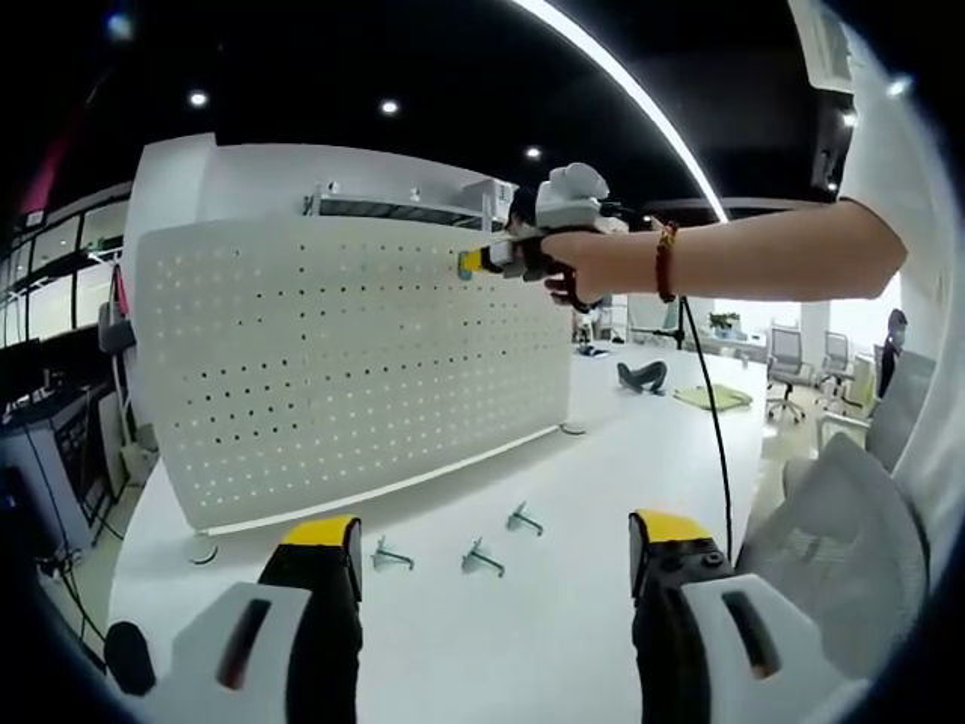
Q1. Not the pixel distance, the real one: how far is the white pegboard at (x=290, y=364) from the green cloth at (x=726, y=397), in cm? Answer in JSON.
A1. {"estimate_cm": 104.8}

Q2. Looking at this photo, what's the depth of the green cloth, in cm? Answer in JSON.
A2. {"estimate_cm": 76.8}

